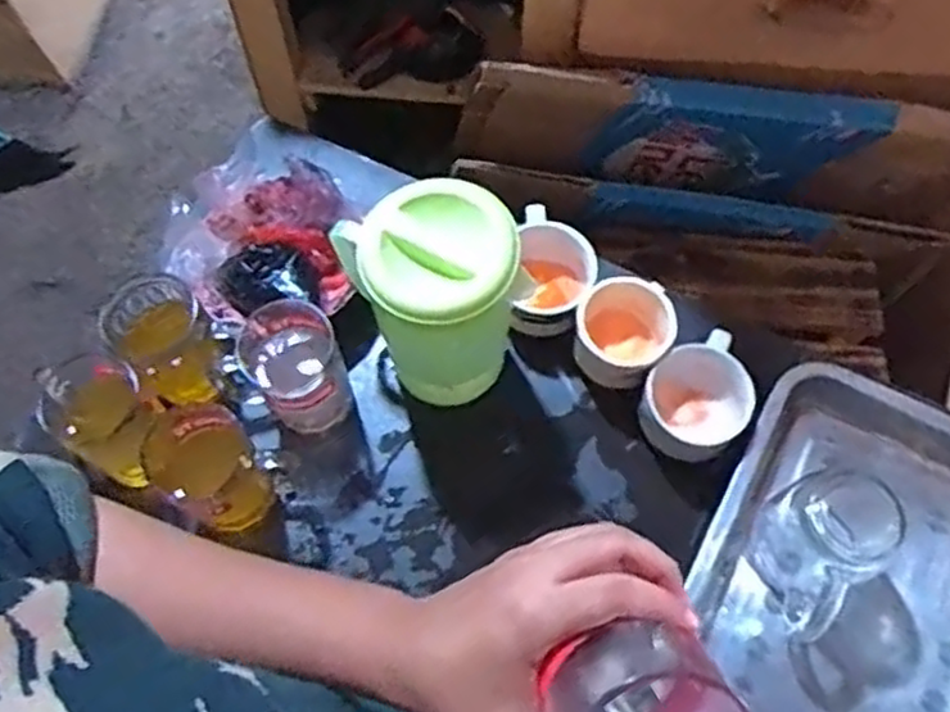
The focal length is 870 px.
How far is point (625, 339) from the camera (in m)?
0.682
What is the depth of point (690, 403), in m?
0.674
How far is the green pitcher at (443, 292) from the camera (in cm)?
65.9
